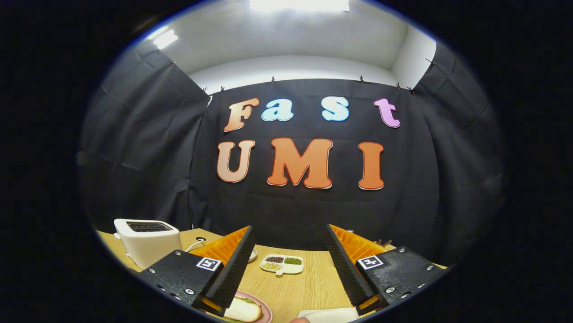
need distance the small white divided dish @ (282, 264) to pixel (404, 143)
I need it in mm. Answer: 997 mm.
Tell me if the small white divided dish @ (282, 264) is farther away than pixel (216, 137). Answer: No.
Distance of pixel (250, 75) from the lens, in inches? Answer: 51.0 in.
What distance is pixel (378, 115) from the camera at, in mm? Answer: 811 mm.
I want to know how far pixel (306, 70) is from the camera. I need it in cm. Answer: 121.0 cm.
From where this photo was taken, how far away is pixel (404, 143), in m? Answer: 0.728 m.
